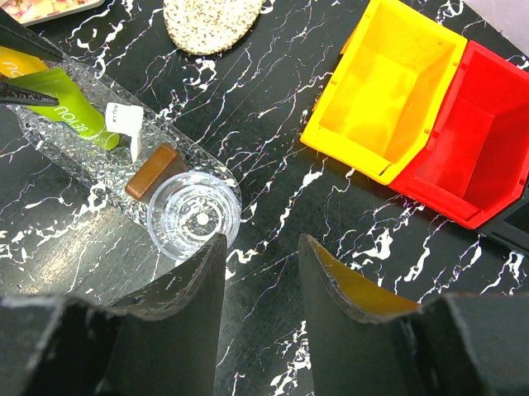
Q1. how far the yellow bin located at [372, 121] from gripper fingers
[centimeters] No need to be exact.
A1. 33

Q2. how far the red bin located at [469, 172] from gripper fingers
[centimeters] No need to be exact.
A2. 39

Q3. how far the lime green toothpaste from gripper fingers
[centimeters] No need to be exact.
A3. 22

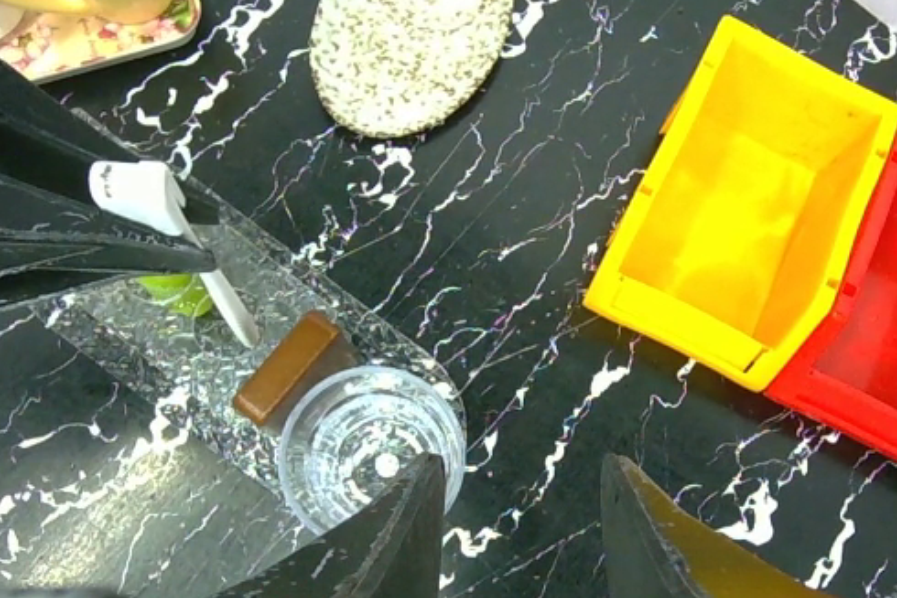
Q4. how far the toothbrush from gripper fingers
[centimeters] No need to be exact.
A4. 16

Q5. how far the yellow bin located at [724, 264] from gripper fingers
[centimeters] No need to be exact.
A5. 35

